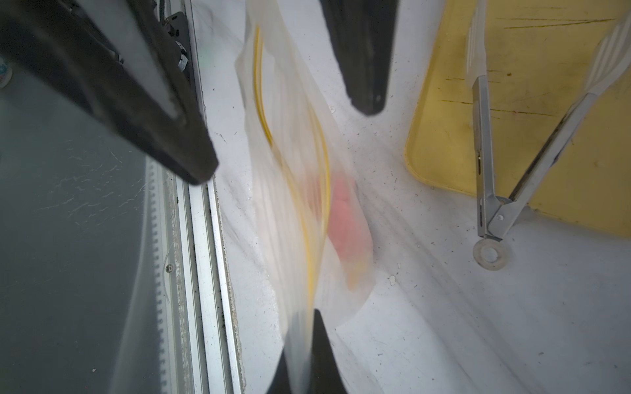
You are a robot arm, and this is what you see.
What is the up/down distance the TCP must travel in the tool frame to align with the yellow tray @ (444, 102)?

6.5 cm up

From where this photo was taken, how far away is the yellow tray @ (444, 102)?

roughly 25.1 cm

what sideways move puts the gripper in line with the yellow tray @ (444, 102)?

15.5 cm to the right

